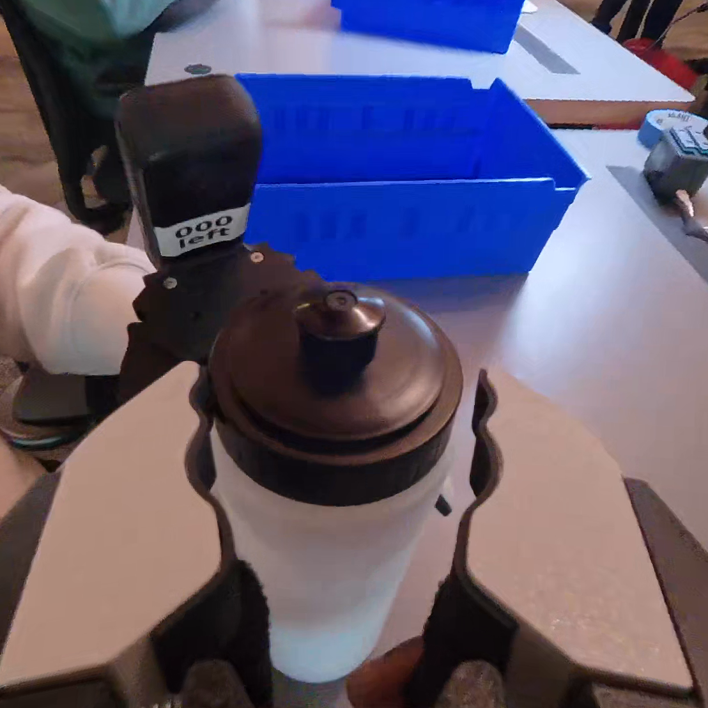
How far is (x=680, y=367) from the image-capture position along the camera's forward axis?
0.44 metres

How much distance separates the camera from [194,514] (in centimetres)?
7.9

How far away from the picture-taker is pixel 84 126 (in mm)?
1034

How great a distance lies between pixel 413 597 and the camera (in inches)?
11.23

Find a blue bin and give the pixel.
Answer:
(400,177)

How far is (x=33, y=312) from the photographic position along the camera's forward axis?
1.091ft

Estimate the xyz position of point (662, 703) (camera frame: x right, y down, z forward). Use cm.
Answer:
(3.5, 4.0, 5.6)

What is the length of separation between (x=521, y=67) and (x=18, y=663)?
0.93 metres

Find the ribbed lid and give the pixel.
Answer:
[331,397]

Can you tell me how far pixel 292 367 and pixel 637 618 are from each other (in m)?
0.08

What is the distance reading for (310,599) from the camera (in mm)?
155

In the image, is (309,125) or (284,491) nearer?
(284,491)

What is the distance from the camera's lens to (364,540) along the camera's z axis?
0.427 ft

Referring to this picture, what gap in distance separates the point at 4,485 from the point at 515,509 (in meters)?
0.32

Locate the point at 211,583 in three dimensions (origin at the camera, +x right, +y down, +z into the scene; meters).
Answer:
(-0.020, 0.032, 0.068)

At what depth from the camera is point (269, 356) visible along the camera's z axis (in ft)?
0.41

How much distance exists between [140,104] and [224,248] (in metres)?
0.08
